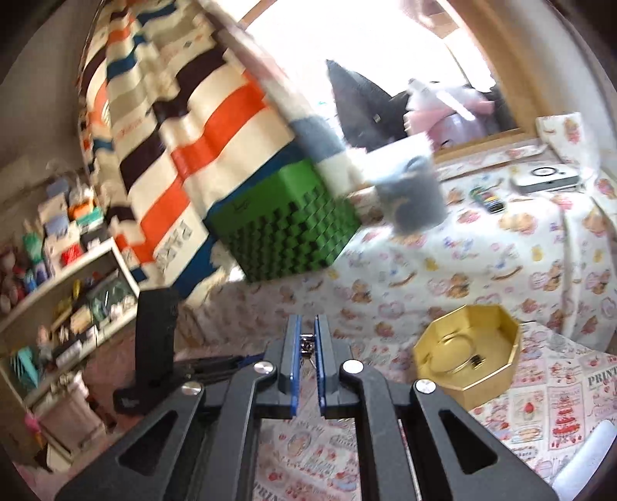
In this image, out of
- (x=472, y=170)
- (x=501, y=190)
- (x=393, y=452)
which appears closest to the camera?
(x=393, y=452)

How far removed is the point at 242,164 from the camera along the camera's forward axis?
40.0cm

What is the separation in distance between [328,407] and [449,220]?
244 millimetres

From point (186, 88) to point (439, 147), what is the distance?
1.549ft

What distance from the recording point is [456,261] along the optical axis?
214 millimetres

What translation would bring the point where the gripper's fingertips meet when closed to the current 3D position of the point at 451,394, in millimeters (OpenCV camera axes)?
(126, 81, 25)

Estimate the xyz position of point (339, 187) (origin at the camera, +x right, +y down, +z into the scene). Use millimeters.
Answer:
(41, -93, 294)

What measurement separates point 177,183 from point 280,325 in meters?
0.363

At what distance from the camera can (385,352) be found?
11.49 inches

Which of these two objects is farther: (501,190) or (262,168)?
(262,168)

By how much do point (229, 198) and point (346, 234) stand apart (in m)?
0.248

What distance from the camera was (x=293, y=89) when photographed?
0.259 m

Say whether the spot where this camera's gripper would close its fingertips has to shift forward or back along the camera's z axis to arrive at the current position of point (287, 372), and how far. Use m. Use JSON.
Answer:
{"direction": "back", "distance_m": 0.052}

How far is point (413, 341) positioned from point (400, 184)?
0.667 feet

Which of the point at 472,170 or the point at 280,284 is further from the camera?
the point at 280,284

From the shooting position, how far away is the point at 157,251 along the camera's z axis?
426mm

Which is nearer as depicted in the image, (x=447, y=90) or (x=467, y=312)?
(x=467, y=312)

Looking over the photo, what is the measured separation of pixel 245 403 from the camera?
6.0cm

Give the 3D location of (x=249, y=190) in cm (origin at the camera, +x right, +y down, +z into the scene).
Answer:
(-7.2, -8.8, 28.1)

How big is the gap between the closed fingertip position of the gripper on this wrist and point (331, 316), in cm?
24.3

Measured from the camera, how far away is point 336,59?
518 millimetres

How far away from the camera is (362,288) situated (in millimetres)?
302

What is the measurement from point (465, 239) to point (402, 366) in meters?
0.169

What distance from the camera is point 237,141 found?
1.214 feet

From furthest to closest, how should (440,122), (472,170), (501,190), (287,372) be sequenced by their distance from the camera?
(440,122), (472,170), (501,190), (287,372)

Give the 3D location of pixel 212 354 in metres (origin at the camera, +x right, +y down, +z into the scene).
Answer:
(-0.236, 0.236, 0.523)

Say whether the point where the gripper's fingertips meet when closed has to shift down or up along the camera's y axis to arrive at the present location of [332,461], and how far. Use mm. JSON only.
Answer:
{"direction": "down", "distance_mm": 166}
